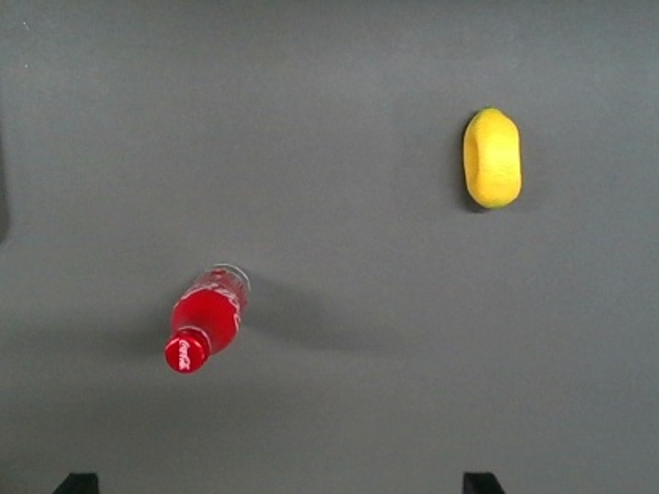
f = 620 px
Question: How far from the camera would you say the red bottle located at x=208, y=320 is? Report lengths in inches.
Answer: ~17.6 inches

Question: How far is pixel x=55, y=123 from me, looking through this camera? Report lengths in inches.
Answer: ~22.1 inches

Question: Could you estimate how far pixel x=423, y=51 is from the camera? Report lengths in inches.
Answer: ~22.2 inches

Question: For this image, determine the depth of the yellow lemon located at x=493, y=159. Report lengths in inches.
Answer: ~20.9 inches

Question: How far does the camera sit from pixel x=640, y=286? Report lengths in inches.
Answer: ~23.8 inches

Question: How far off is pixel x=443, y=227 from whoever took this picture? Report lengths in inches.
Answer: ~23.2 inches

